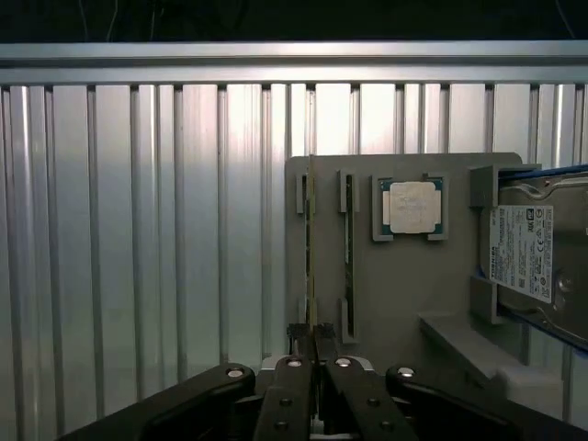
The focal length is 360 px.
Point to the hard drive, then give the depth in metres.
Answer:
[528,253], 0.242 metres

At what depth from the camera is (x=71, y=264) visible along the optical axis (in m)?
0.331

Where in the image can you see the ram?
(311,243)

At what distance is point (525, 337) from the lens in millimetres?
330

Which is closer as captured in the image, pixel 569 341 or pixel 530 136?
pixel 569 341

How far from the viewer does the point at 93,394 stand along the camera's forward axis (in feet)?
1.098

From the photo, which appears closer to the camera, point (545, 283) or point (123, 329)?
point (545, 283)

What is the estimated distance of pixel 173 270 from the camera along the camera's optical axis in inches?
12.96

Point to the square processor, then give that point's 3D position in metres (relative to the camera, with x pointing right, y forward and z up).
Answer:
[411, 207], at (0.099, 0.302, 0.015)

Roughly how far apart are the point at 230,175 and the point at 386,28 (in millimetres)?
947

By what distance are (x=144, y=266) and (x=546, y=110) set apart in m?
0.387

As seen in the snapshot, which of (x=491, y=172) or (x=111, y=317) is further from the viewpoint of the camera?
(x=111, y=317)

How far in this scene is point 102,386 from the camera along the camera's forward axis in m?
0.337

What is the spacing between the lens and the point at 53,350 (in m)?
0.334

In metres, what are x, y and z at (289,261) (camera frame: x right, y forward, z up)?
(-0.003, 0.322, -0.032)

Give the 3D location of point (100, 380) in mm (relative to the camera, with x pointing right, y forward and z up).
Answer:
(-181, 337, -147)

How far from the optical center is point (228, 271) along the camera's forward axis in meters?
0.328

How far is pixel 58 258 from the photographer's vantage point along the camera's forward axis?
0.331m

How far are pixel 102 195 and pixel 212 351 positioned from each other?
0.573 feet

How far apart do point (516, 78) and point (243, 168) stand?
0.839ft

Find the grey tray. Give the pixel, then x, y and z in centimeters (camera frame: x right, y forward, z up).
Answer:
[386, 304], at (8.2, 31.9, -7.0)
